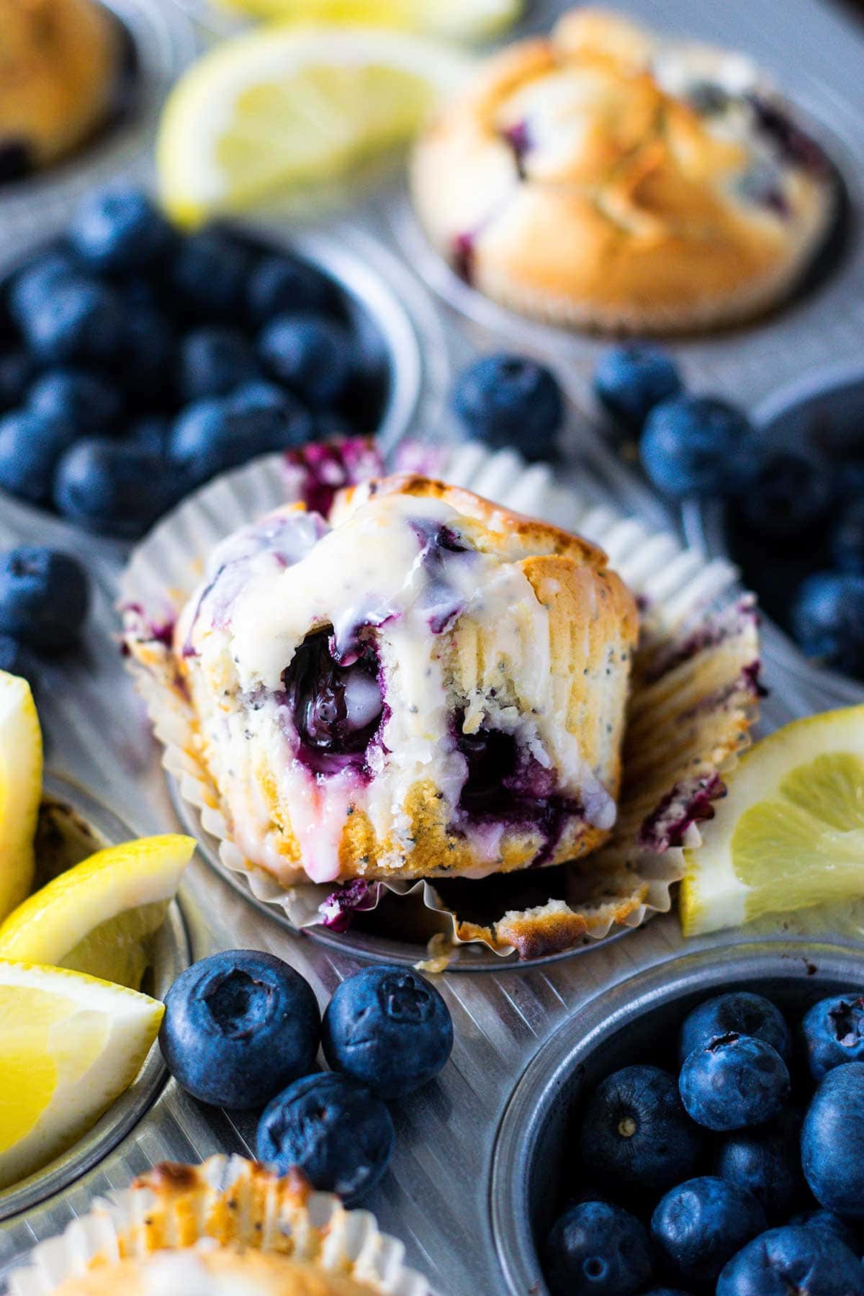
<question>Looking at this photo, what's the depth of the lemon wedge near [291, 113]?</question>
<answer>approx. 36.8 centimetres</answer>
<question>Estimate the muffin in foreground near [407, 687]'s real width, not how big it looks in the image.</question>
<answer>approx. 6.1 centimetres</answer>
<question>Verify: width of the pleated paper cupcake wrapper near [656, 743] > 6 centimetres?</question>
<answer>yes</answer>
<question>What's the biggest dimension of the lemon wedge near [291, 113]?</question>
<answer>approx. 5.8 centimetres</answer>
<question>I'm curious how wide the blueberry cluster near [279, 1049] is.</question>
<answer>approx. 3.0 centimetres</answer>
<question>How far off is the muffin in foreground near [407, 687] from the blueberry cluster near [279, 1049]?</question>
<answer>approx. 4.5 centimetres</answer>
